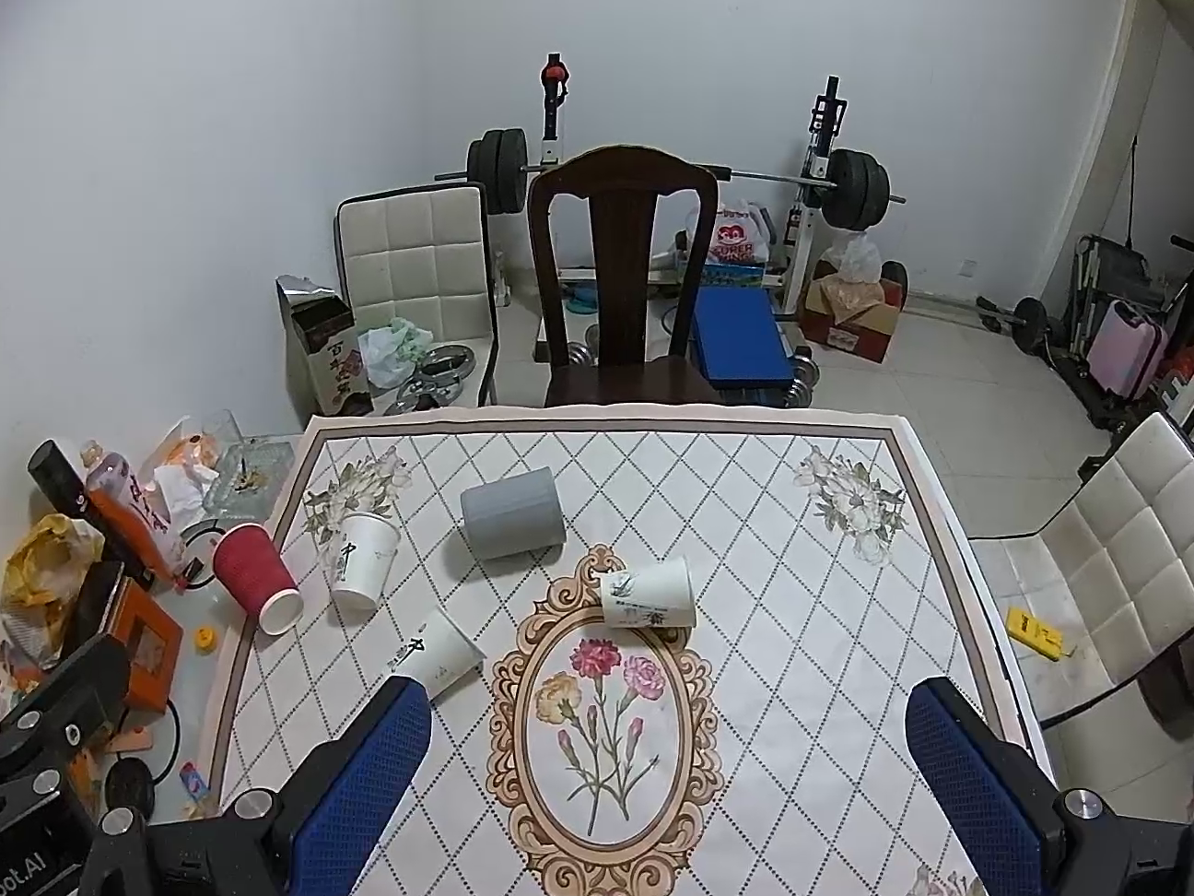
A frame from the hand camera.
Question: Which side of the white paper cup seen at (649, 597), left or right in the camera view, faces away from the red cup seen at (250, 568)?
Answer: Right.

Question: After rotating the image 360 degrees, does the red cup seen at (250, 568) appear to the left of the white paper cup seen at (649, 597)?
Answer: Yes.

